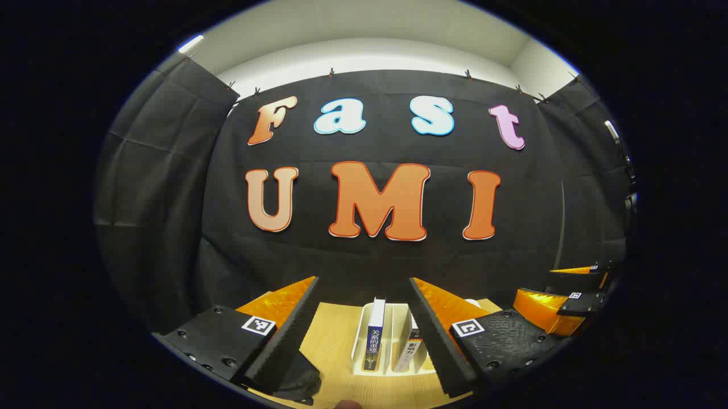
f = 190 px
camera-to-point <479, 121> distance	59.9cm
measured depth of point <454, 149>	62.2cm
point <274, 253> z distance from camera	75.4cm
